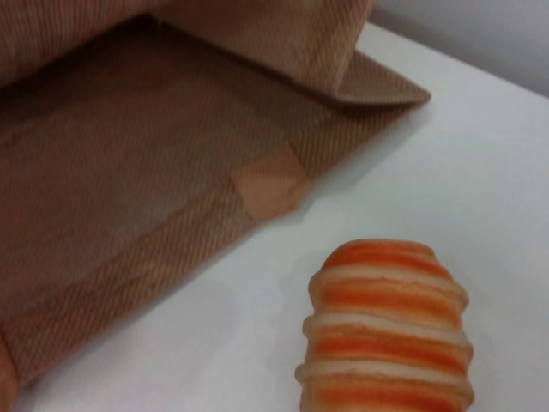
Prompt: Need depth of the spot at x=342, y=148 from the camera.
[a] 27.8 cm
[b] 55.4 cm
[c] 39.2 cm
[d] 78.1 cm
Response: a

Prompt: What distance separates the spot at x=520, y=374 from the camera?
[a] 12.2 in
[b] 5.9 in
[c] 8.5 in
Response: c

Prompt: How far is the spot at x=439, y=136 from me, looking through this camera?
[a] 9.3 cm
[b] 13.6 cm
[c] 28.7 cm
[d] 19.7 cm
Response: c

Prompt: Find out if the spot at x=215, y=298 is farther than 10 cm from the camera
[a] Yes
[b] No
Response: a

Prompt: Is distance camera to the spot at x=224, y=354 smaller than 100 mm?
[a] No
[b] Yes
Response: a

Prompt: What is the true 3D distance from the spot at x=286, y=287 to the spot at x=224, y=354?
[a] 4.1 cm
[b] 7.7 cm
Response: a

